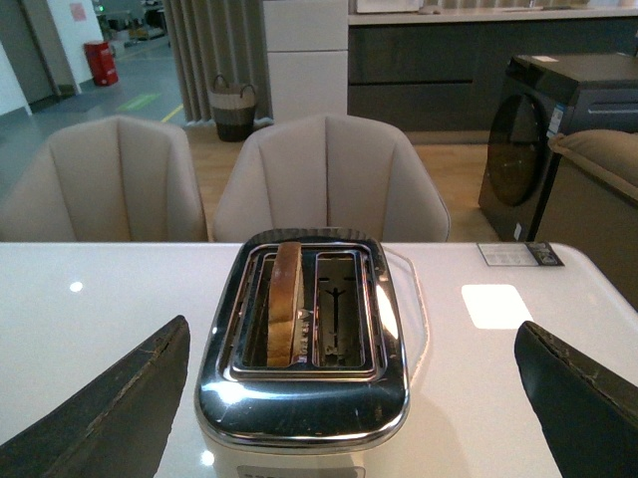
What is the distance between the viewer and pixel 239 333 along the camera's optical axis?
12.60 inches

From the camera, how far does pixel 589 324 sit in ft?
1.919

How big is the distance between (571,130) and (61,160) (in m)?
1.715

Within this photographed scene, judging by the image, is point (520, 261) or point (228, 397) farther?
point (520, 261)

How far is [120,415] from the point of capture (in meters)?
0.070

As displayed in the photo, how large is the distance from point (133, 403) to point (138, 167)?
976 mm

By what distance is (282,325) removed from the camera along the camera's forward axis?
29.8 centimetres

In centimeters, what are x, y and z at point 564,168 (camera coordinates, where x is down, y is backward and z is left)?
(-29.4, -154.8, -96.7)

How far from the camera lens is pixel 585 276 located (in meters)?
0.676

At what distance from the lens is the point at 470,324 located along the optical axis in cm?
58.3

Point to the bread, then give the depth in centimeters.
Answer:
(287, 299), 30.1 centimeters

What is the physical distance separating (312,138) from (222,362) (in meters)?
0.691

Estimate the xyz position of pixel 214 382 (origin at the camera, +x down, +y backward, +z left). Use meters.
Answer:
(0.098, -0.279, 0.073)

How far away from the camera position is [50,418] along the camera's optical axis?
0.066 meters

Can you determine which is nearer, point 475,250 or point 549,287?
point 549,287

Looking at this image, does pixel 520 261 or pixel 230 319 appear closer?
pixel 230 319

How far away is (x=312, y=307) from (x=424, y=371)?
25.2 centimetres

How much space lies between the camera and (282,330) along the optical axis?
29.8cm

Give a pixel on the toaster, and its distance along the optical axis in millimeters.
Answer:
(300, 399), 264 millimeters
